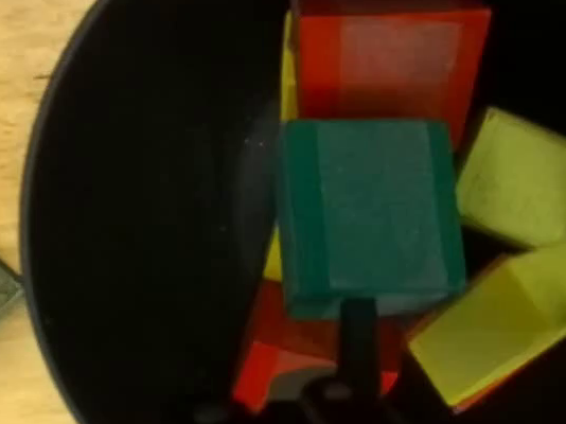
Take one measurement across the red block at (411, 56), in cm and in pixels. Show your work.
Actual span: about 4.1 cm
Edge pixels: (294, 35), (478, 68)
Span in pixels = sqrt((478 - 294)^2 + (68 - 35)^2) = 187 px
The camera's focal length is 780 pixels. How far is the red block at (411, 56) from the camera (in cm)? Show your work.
Depth = focal length * actual span / span in pixels = 780 * 4.1 / 187 = 17.1 cm
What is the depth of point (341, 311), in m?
0.158
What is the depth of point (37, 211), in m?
0.166
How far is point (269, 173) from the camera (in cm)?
22.7
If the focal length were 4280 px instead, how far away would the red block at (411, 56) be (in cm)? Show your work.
Depth = focal length * actual span / span in pixels = 4280 * 4.1 / 187 = 93.8 cm
